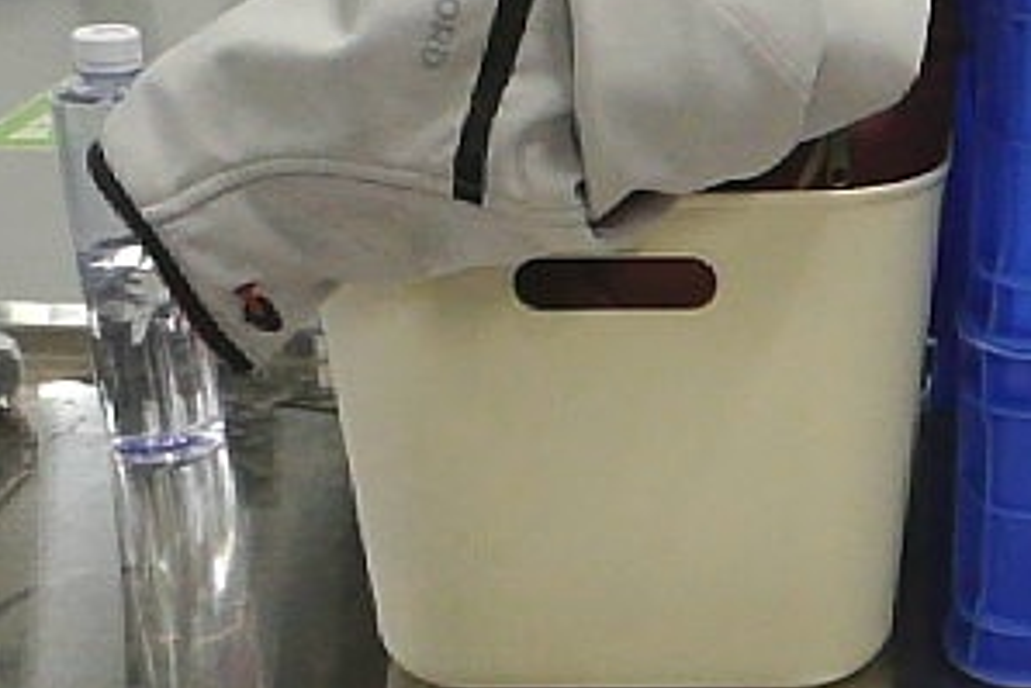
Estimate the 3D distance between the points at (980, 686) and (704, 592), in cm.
13.1
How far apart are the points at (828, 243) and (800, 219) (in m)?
0.014
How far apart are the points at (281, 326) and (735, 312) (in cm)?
16.8
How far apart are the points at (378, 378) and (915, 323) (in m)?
0.210
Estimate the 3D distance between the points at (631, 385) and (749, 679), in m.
0.146
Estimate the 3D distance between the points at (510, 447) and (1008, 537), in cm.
20.9
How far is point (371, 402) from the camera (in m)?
0.673
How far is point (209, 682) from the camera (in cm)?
75.8
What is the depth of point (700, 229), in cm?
63.2
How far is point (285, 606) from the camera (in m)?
0.810
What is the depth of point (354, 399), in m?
0.678
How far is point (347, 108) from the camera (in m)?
0.522
